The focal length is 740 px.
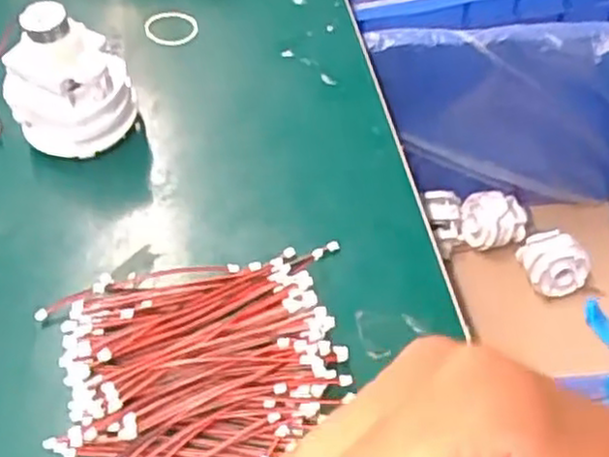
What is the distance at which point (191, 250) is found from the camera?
409mm

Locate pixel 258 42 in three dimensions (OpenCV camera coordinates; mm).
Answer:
(-32, -129, 514)

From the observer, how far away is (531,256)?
87.8cm

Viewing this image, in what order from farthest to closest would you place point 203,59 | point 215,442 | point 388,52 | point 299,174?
point 388,52 → point 203,59 → point 299,174 → point 215,442

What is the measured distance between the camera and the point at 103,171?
453 millimetres

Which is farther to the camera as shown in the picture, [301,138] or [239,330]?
[301,138]

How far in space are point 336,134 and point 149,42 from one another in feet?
0.520

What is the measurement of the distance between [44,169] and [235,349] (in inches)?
7.33

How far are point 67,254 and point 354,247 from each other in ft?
0.521

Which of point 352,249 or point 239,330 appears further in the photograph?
point 352,249

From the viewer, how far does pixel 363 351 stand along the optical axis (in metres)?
0.364

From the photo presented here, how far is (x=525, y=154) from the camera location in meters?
0.877

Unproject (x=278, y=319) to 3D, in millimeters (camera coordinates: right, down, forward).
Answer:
(-12, 43, 349)

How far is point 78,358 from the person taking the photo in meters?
0.334

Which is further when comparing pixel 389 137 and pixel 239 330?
pixel 389 137

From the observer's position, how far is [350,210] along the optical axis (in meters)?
0.422

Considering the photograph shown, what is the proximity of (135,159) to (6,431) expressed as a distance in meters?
0.183

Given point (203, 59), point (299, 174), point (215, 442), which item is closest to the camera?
point (215, 442)

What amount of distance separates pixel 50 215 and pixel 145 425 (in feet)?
0.505

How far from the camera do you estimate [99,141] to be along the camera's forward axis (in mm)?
445

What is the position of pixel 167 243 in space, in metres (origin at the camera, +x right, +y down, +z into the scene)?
(-0.076, 0.008, 0.407)

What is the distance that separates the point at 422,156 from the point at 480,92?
108 millimetres

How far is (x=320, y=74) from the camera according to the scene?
488mm
